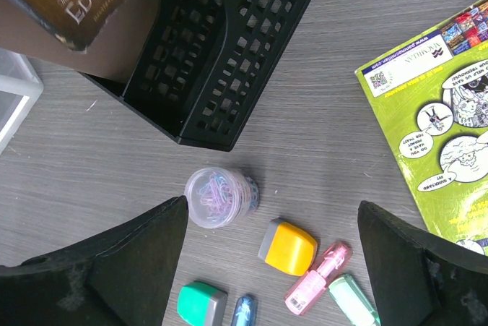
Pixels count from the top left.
<question>With x increasing toward the image's left edge, which of the yellow eraser seen at x=289, y=247 or the green eraser seen at x=201, y=300 has the larger x?</question>
<answer>the green eraser</answer>
<question>Which way, left or right in the camera view, would the yellow eraser seen at x=289, y=247 need to slide to close the horizontal gap with the green eraser seen at x=201, y=300?</question>
<answer>left</answer>
